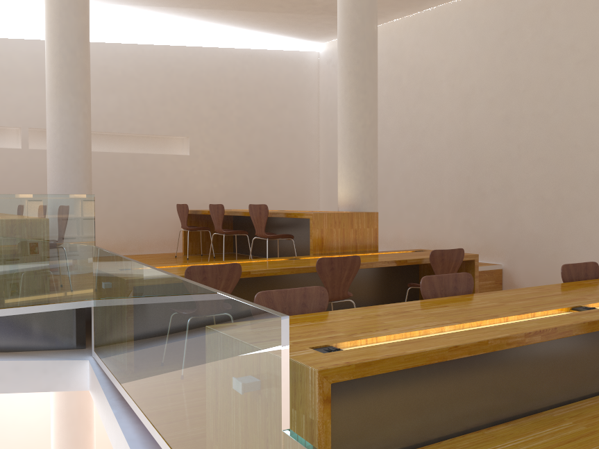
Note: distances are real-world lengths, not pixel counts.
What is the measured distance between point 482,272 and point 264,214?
2558 mm

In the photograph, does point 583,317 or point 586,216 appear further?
point 586,216

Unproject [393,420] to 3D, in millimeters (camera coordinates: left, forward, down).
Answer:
(-299, 1952, 621)

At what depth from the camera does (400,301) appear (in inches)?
238

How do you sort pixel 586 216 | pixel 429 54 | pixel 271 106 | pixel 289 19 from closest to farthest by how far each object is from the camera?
pixel 586 216, pixel 429 54, pixel 289 19, pixel 271 106

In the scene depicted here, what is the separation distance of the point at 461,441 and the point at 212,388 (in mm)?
881

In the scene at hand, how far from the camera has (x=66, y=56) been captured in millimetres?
6050

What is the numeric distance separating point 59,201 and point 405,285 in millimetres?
3321

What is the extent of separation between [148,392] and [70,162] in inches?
145

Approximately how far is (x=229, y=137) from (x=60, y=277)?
16.5 feet

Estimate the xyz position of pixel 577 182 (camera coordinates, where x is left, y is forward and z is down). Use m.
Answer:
(-2.76, 6.08, -0.42)

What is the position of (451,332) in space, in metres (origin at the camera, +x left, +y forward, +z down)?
(-0.56, 2.26, 0.40)

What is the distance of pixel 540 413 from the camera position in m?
2.31

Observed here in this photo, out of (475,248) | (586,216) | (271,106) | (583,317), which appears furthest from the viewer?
(271,106)

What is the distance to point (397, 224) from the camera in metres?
8.38

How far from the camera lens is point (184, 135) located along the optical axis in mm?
8722

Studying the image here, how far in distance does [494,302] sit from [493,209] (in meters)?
4.28

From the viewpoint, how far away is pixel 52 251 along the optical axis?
14.2 feet

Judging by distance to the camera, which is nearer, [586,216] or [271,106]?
[586,216]

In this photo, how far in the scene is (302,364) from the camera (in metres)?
1.84

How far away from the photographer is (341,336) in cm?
221

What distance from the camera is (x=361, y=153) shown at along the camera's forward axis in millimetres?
6370

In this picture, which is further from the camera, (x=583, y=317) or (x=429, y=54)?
(x=429, y=54)
